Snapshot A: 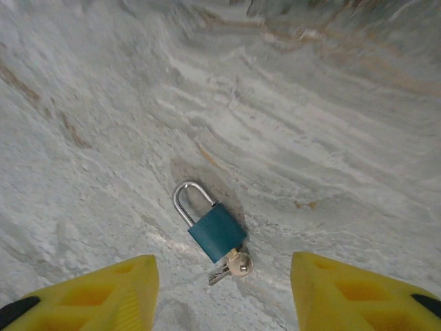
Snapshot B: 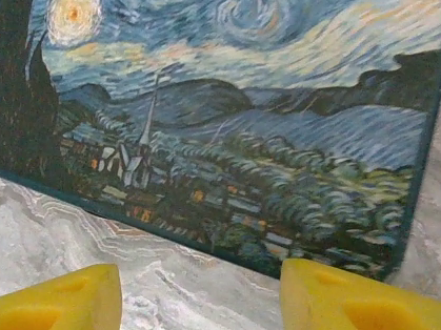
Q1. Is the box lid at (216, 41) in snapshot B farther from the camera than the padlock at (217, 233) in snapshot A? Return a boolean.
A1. false

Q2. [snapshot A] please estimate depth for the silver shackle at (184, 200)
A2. 16.5 cm

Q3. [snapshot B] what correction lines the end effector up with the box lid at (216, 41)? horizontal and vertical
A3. right: 0.5 cm, up: 4.3 cm

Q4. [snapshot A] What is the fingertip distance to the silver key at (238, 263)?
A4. 6.7 cm

